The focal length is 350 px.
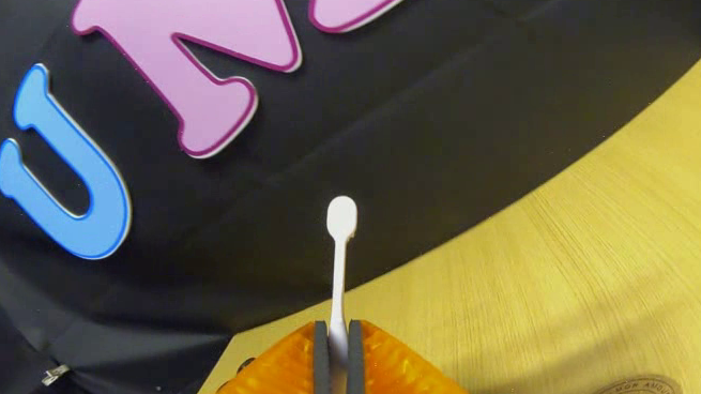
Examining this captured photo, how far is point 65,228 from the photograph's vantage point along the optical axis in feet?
1.44

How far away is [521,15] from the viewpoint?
11.30 inches

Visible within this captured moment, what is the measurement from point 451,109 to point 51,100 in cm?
53.1

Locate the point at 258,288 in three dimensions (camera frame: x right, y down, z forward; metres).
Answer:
(-0.149, 0.174, 0.536)

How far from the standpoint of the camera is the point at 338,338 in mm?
128

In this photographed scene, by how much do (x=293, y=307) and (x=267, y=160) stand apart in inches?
13.02

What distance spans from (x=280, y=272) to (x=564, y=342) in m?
0.41

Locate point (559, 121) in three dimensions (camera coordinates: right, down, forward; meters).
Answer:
(0.260, -0.100, 0.359)

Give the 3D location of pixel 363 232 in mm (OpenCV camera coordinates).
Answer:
(18, 55, 463)

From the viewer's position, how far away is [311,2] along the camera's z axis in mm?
287

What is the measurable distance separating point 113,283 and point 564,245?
2.345 feet

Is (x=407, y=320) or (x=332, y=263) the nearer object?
(x=407, y=320)

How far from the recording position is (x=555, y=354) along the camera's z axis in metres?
0.23

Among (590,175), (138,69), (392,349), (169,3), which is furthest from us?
(590,175)

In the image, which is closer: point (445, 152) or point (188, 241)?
point (445, 152)

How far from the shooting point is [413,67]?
32.8 cm

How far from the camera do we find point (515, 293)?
0.33m

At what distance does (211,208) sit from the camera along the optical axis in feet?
1.41

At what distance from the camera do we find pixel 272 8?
28.9 centimetres

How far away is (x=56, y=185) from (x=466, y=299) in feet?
2.04

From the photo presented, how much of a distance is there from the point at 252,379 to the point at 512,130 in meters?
0.39

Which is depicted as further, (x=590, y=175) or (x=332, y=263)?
(x=332, y=263)

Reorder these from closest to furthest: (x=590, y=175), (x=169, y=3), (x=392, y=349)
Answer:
1. (x=392, y=349)
2. (x=169, y=3)
3. (x=590, y=175)
